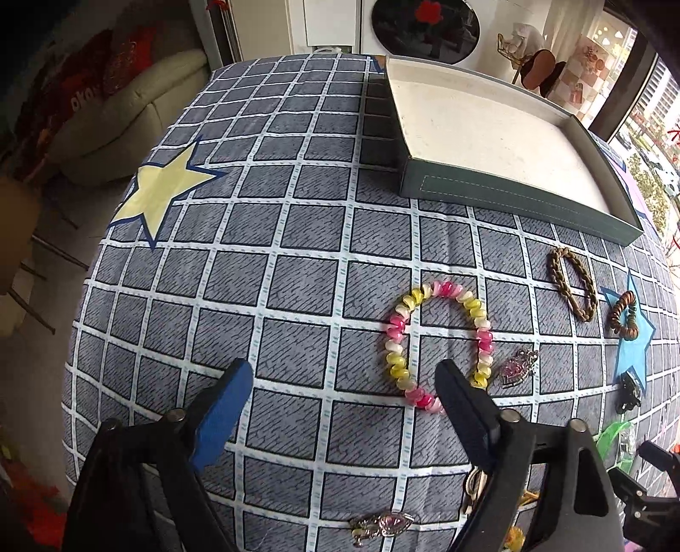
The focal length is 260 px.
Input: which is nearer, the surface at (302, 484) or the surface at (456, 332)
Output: surface at (302, 484)
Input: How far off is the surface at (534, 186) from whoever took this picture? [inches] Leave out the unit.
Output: 5.3
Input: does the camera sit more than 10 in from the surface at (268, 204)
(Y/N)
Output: N.
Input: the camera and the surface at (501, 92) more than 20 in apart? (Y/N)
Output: N.
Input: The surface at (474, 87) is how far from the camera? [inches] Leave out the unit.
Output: 8.8
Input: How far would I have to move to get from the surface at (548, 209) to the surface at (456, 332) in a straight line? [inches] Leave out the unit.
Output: 5.1
